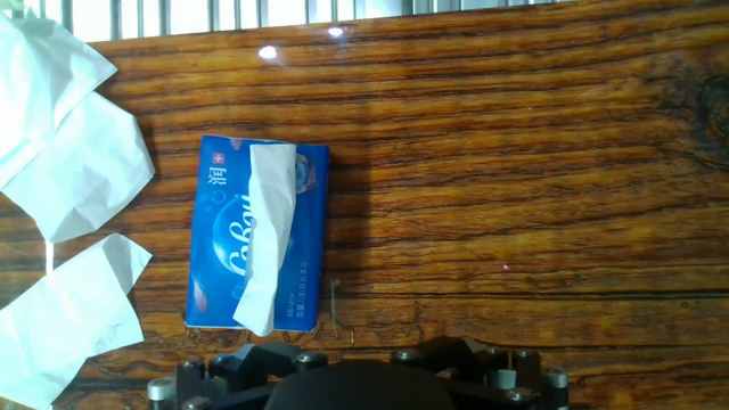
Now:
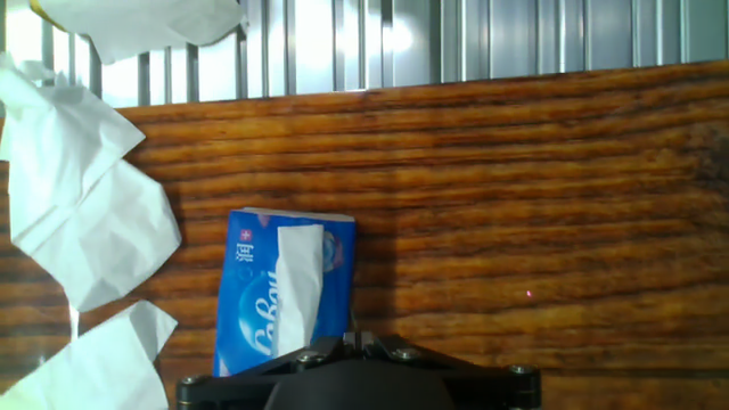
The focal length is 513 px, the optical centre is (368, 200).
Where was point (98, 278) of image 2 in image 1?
[71, 211]
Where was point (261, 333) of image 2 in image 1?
[235, 255]
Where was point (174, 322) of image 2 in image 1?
[149, 255]
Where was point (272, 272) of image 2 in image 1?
[246, 195]
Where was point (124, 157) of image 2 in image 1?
[96, 90]
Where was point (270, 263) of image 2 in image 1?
[243, 185]
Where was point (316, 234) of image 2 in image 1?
[288, 152]
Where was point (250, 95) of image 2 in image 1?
[222, 27]
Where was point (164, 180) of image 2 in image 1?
[137, 113]
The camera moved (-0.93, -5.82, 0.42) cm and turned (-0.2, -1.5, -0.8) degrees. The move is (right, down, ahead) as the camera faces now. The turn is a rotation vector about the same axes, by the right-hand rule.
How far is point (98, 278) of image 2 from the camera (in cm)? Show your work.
Same point in image 1: (71, 211)
Lens distortion: small
Corrected for the turn = (71, 211) rotated by (0.2, 1.5, 0.8) degrees = (89, 205)
Parallax in y = 205 - 278 = -73 px
Pixels from centre = 205 - 200 = 5 px
Depth = (focal length × move down - pixels from centre × move ahead) / parallax = (513 × (-5.82) - 5 × 0.42) / (-73) = (-2985.66 - 2.1) / (-73) = -2987.76 / (-73) = 40.9 cm
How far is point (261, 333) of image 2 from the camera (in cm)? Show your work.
Same point in image 1: (235, 255)
Lens distortion: small
Corrected for the turn = (235, 255) rotated by (0.2, 1.5, 0.8) degrees = (249, 251)
Parallax in y = 251 - 333 = -82 px
Pixels from centre = 251 - 200 = 51 px
Depth = (focal length × move down - pixels from centre × move ahead) / parallax = (513 × (-5.82) - 51 × 0.42) / (-82) = (-2985.66 - 21.42) / (-82) = -3007.08 / (-82) = 36.7 cm
